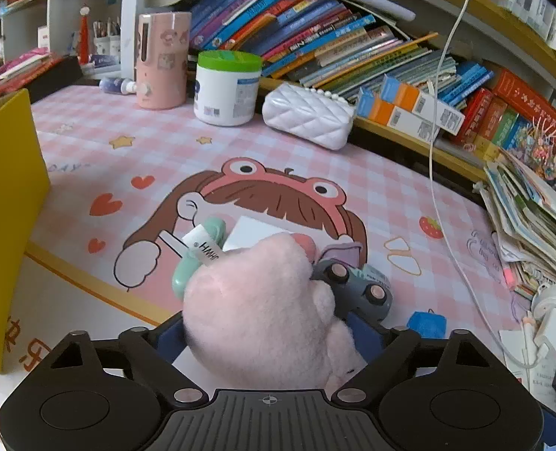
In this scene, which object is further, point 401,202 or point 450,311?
point 401,202

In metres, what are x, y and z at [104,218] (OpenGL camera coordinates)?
(-0.154, 0.009, -0.215)

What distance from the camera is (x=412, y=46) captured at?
35.5cm

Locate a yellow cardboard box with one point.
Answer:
[5, 213]

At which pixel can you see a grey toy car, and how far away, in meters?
(356, 292), 0.169 meters

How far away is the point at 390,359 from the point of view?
0.238 ft

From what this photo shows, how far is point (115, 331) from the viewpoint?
15.0 centimetres

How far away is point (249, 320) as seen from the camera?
10.7 cm

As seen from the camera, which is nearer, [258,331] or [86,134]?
[258,331]

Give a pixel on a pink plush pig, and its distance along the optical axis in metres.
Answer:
[266,310], 0.109 metres

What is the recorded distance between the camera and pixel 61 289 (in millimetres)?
158

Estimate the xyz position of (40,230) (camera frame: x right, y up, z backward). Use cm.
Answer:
(-21.8, 0.1, -18.7)

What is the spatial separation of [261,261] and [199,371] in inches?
3.46

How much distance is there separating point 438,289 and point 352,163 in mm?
205

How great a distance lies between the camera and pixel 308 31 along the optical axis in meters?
0.389

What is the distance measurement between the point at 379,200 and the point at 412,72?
0.265 meters

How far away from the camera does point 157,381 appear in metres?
0.060

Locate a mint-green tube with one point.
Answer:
[195,254]

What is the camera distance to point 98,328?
0.486 feet

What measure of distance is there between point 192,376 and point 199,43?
551mm

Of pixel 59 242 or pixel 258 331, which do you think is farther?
pixel 59 242
